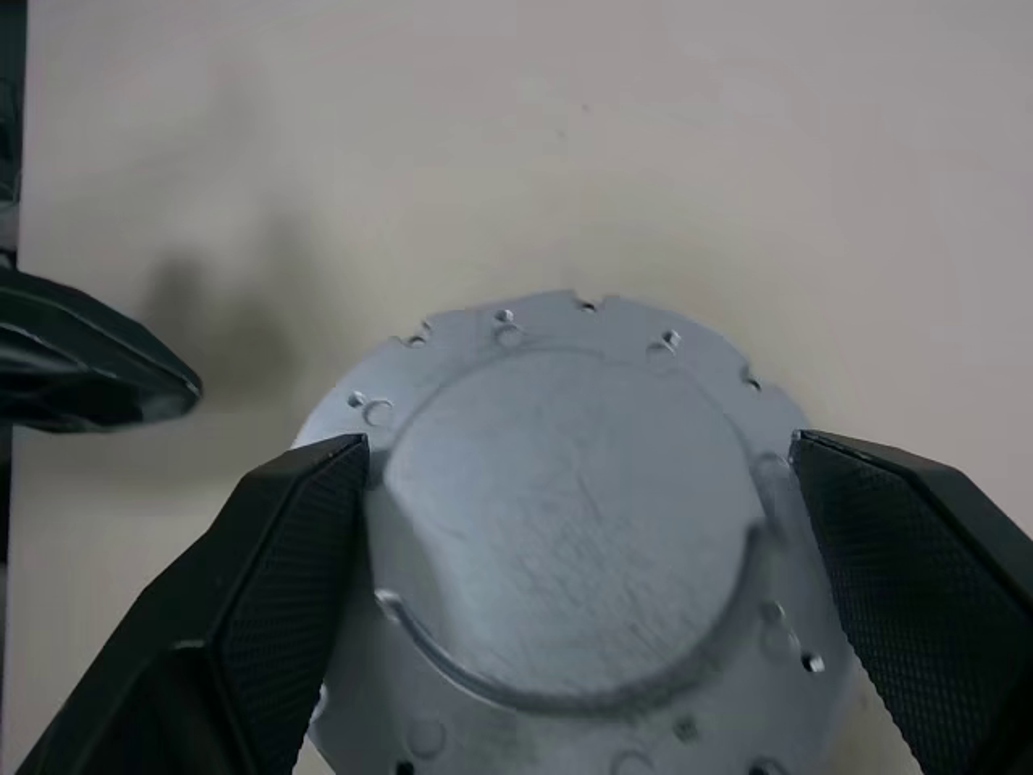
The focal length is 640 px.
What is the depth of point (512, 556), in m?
0.086
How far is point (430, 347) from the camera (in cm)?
10.8
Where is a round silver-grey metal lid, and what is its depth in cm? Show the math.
Location: (598, 585)
Opposite edges: (368, 541), (807, 528)
Apparent span = sqrt((807 - 368)**2 + (541 - 528)**2) = 439 px
Physical span ~ 6.2 cm
Depth = focal length * physical span / apparent span = 640 * 6.2 / 439 = 9.0 cm
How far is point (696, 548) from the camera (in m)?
0.085
